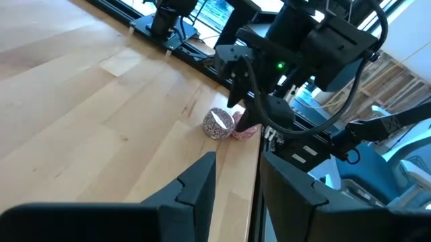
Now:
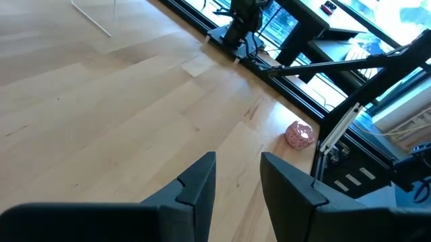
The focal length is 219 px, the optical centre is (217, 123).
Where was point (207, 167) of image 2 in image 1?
on the gripper
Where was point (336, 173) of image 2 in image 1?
[284, 155]
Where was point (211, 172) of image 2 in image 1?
on the gripper
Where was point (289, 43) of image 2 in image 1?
[226, 29]
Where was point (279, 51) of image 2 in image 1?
[217, 37]
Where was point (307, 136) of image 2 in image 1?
hidden
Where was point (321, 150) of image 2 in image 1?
[266, 136]
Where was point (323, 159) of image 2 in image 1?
[269, 145]
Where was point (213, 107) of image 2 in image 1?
[144, 109]
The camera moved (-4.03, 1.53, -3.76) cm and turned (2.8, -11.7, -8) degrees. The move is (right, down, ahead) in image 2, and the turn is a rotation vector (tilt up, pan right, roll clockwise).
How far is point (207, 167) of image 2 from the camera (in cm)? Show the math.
In image 1: it moves with the camera, so can't triangulate
Estimated depth ≈ 8.3 cm
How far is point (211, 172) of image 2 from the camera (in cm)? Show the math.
In image 1: it moves with the camera, so can't triangulate
Estimated depth ≈ 8.2 cm
